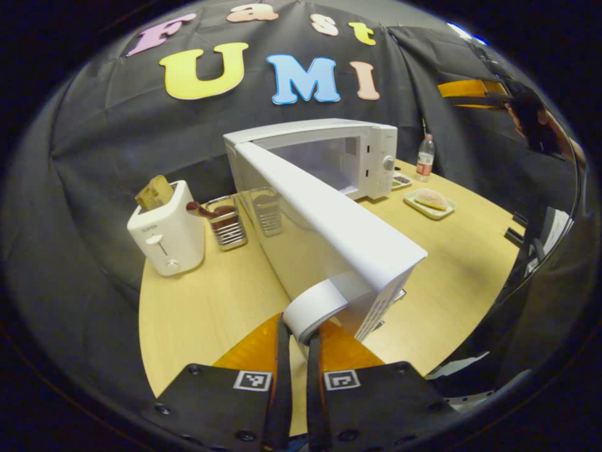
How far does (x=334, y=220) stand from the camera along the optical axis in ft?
0.392

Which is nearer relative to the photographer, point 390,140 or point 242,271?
point 242,271

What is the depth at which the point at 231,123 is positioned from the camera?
619mm

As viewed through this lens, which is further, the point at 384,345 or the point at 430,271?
the point at 430,271

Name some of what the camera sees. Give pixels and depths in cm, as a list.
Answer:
- food (431, 198): 56.0 cm
- white curved plastic door handle (316, 306): 11.3 cm

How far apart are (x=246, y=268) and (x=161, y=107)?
0.674 metres

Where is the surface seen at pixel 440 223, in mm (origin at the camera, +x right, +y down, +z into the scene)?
(426, -10, 506)

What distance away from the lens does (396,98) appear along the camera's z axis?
2.809 feet

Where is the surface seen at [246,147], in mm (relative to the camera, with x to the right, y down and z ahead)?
(-87, -144, 294)

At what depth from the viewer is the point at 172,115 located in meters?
0.479

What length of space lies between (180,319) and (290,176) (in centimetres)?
35.8

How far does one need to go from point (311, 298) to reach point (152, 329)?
376 millimetres

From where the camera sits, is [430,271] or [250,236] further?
[250,236]

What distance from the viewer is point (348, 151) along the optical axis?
544 millimetres

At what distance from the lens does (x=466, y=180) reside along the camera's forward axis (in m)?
0.900

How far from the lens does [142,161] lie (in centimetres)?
49.7

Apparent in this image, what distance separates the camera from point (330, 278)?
0.413 feet

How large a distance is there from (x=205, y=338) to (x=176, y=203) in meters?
0.297
